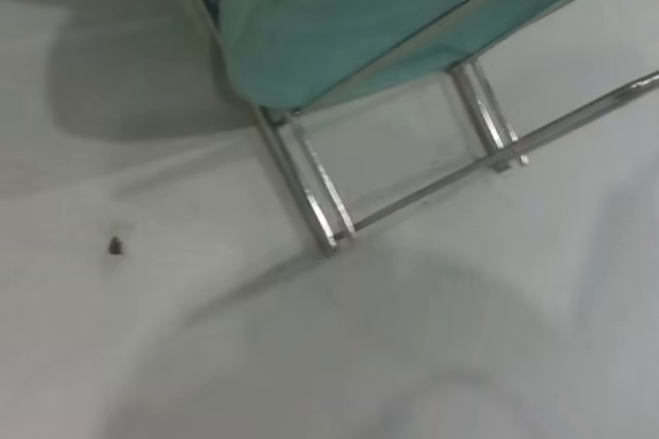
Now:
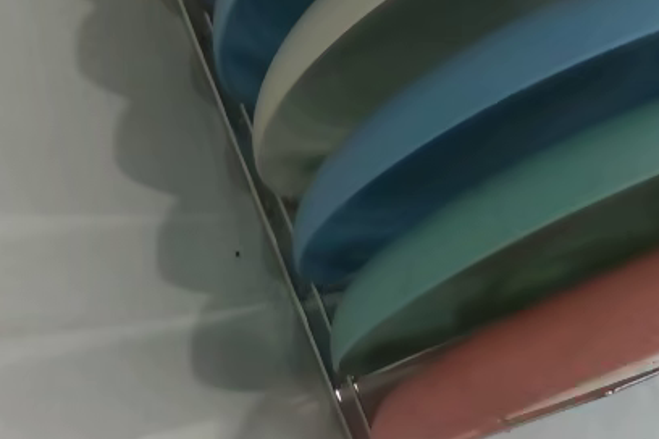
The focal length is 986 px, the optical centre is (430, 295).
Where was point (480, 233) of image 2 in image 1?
out of view
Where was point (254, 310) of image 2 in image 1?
[141, 36]
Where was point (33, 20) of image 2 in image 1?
out of view
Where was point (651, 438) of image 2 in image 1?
out of view
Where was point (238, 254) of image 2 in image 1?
out of view
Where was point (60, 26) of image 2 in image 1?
out of view
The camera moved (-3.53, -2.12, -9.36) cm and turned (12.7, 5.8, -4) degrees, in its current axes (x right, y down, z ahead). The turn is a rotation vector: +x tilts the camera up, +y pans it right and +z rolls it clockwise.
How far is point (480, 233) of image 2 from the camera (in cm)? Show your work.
Match in image 1: out of view, so can't triangulate
Depth by eye ≈ 25.7 cm
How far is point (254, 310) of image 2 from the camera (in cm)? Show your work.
Match in image 1: (141, 36)
Lens distortion: small
Corrected for the turn = (141, 36) rotated by (-12.7, -5.8, 4) degrees = (53, 233)
Disparity in x = 53 − 254 = -201 px
Pixels from centre = 53 − 430 = -377 px
Depth = (focal length × move right − pixels from centre × move ahead) ÷ disparity = (986 × (-3.53) − (-377) × (-9.36)) ÷ (-201) = (-3480.58 − 3528.72) ÷ (-201) = -7009.3 ÷ (-201) = 34.9 cm
